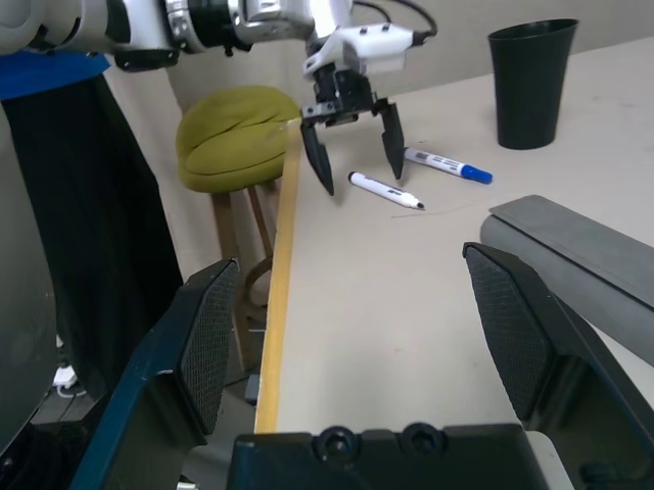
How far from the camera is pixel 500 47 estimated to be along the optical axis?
408mm

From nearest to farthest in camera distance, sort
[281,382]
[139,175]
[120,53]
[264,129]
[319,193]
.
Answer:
[281,382]
[120,53]
[319,193]
[139,175]
[264,129]

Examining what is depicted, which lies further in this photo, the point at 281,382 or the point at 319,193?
the point at 319,193

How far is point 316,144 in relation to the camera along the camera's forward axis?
400mm

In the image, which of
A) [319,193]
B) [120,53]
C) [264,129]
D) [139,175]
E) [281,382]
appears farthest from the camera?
[264,129]

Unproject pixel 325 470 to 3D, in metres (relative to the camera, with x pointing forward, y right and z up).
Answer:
(0.059, 0.001, -0.033)

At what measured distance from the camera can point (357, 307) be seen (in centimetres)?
29.0

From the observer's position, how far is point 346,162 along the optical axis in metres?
0.533

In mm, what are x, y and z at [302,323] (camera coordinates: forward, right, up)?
(288, -13, -56)

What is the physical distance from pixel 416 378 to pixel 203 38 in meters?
0.371

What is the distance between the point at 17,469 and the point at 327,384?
22.6 cm

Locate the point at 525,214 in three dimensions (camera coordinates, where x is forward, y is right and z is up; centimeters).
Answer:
(29.3, 14.9, 2.3)

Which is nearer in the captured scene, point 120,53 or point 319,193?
point 120,53

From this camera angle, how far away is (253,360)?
1.307m

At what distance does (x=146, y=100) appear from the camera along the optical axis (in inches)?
45.32

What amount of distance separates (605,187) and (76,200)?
630mm

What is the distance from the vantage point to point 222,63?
3.759ft

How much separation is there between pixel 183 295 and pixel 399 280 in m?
0.226

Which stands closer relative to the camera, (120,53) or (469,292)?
(469,292)

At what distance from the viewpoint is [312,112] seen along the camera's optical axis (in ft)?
1.315

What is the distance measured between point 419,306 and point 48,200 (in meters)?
0.514

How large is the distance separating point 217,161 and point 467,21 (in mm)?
765

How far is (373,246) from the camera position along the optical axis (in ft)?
1.160
